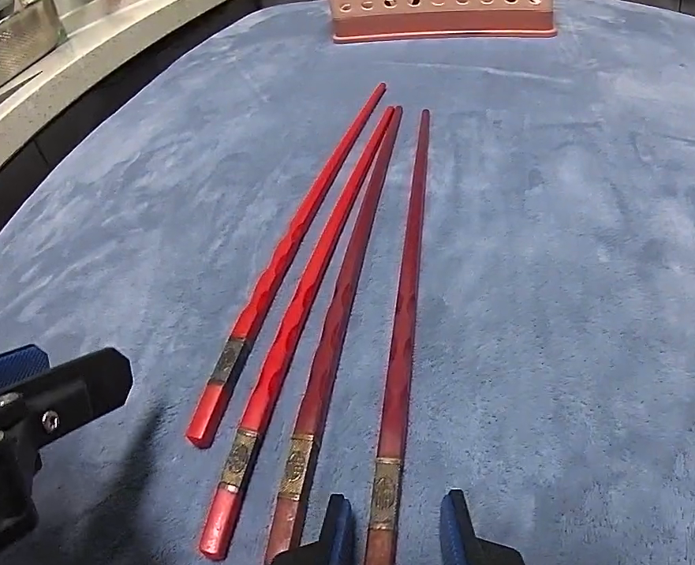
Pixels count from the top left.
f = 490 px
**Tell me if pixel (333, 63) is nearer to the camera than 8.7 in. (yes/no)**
No

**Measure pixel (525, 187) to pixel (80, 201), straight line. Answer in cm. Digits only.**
27.7

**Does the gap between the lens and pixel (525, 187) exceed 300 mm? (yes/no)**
No

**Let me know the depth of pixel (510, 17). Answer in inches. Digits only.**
13.3

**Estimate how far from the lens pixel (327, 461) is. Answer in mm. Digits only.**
133

